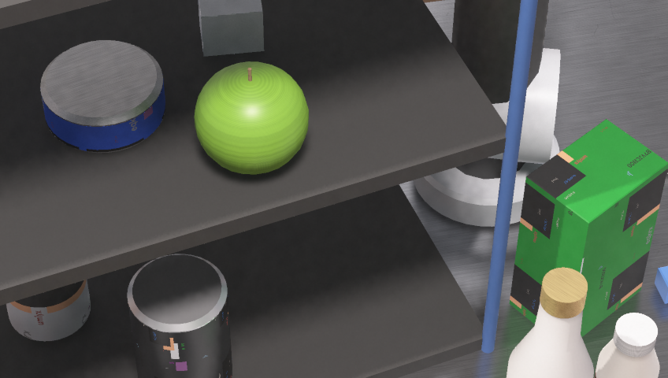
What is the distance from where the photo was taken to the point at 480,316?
140.6 cm

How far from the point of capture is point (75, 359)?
1.356 m

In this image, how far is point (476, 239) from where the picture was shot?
1462mm

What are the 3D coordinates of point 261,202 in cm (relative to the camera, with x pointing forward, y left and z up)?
(115.8, 4.9, -0.9)

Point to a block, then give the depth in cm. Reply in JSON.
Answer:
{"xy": [231, 26], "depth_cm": 123.5}

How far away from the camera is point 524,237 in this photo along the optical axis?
1.345 meters

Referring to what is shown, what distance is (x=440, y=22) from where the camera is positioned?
164.6cm

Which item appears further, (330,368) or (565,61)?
(565,61)

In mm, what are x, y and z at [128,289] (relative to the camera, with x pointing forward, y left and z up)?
(1267, 152, -74)

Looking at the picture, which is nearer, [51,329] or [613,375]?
[613,375]

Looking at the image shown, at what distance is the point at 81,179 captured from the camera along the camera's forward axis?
1171 millimetres

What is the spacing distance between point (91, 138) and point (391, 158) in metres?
0.207

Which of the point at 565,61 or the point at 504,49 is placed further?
the point at 565,61

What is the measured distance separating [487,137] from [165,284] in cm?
26.4

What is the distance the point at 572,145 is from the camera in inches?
51.98

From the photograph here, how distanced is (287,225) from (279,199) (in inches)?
11.52

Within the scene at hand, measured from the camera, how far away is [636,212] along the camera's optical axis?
1321mm

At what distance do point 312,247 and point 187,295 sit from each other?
0.199m
